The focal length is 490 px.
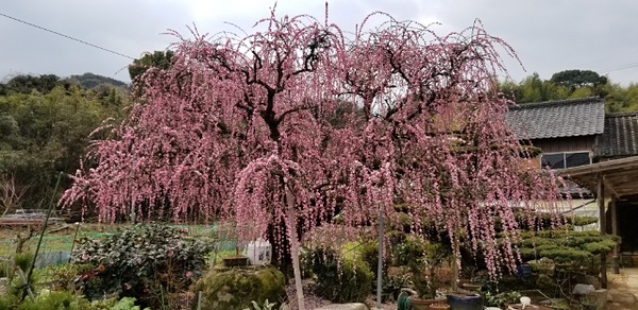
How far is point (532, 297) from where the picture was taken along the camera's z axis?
7.09 m

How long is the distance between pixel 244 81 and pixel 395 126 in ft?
4.20

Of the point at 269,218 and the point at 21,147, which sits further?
the point at 21,147

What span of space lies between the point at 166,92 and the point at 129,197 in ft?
3.33

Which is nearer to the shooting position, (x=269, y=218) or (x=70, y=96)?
(x=269, y=218)

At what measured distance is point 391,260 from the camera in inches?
276

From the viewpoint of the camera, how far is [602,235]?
780 cm

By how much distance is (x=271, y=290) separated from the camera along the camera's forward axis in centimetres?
466

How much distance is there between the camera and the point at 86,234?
666 cm

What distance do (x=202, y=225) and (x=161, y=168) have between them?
219 centimetres

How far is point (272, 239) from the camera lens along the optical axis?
582cm

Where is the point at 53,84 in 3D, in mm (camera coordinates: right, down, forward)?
(-10594, -2824, 19750)

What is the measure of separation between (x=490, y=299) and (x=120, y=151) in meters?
4.84

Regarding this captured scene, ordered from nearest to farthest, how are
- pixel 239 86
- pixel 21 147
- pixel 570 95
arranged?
pixel 239 86 → pixel 21 147 → pixel 570 95

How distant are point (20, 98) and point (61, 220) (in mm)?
13836

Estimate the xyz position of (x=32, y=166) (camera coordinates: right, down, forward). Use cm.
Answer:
(-865, 34, 1493)

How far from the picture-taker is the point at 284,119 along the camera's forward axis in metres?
4.41

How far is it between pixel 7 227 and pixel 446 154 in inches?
219

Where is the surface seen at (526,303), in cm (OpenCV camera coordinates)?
(225, 160, 535)

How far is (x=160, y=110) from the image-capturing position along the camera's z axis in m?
4.29

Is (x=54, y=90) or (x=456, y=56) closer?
(x=456, y=56)

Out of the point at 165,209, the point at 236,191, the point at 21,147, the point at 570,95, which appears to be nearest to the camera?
the point at 236,191

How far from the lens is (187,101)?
433cm
